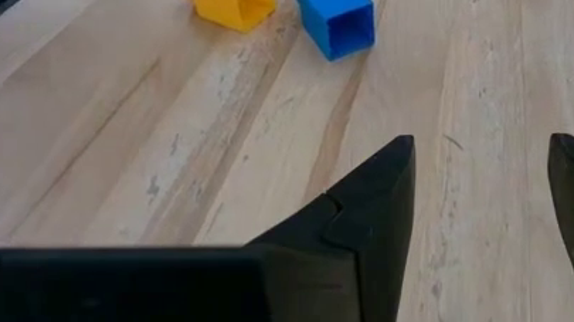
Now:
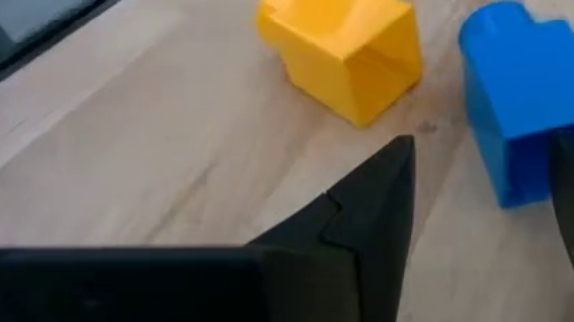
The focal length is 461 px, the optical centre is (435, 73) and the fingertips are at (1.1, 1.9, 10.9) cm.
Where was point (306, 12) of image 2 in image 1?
out of view
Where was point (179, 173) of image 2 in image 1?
[139, 63]
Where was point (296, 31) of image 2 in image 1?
out of view
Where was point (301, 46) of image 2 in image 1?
out of view
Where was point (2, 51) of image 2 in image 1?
out of view
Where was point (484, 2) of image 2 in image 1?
out of view
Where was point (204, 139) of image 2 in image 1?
[151, 47]
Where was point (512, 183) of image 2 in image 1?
[332, 47]
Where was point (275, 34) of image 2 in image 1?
out of view
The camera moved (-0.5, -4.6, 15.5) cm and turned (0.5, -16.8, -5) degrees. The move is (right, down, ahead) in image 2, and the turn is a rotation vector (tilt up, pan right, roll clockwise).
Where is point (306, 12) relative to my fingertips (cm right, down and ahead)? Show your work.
In image 1: out of view, so can't triangulate
Depth by eye ≈ 14.8 cm
Right of the camera = (x − centre x) × depth ÷ focal length = (306 − 435) × 14.8 ÷ 461 = -4.1 cm
Down from the camera = (y − centre y) × depth ÷ focal length = (12 − 73) × 14.8 ÷ 461 = -2.0 cm
Offset = (right, down, depth) − fingertips = (-4.1, -2.0, 14.8) − (1.1, 1.9, 10.9) = (-5.2, -3.9, 3.9) cm
Between the fingers? no
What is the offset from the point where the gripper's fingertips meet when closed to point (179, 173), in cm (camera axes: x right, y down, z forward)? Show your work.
In image 1: (139, 63)
Lens distortion: small
Without the rotation = (139, 63) rotated by (-0.5, 16.8, 5) degrees = (305, 51)
Disparity in x = 305 − 179 = 126 px
Pixels from centre = 305 − 435 = -130 px
Depth = (focal length × move right − pixels from centre × move ahead) ÷ disparity = (461 × (-0.5) − (-130) × 15.5) ÷ 126 = (-230.5 − (-2015)) ÷ 126 = 1784.5 ÷ 126 = 14.2 cm
Right of the camera = (x − centre x) × depth ÷ focal length = (179 − 435) × 14.2 ÷ 461 = -7.9 cm
Down from the camera = (y − centre y) × depth ÷ focal length = (173 − 73) × 14.2 ÷ 461 = 3.1 cm
Offset = (right, down, depth) − fingertips = (-7.9, 3.1, 14.2) − (1.1, 1.9, 10.9) = (-9.0, 1.2, 3.3) cm
Between the fingers? no
